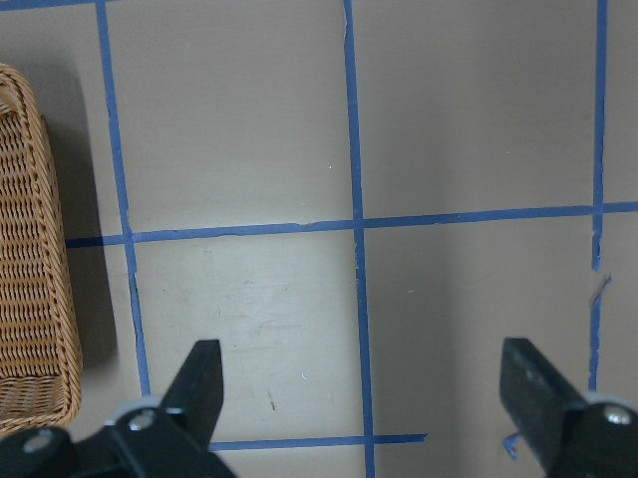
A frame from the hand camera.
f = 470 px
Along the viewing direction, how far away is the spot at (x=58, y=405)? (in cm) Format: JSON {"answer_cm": 45.8}
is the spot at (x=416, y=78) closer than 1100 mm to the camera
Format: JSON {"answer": true}
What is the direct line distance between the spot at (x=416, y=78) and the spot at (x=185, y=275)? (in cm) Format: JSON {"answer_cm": 30.9}
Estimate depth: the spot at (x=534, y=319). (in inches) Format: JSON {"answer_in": 19.2}
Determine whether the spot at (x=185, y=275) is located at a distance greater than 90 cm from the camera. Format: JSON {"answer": false}
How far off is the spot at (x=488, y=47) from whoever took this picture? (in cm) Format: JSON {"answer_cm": 45.1}
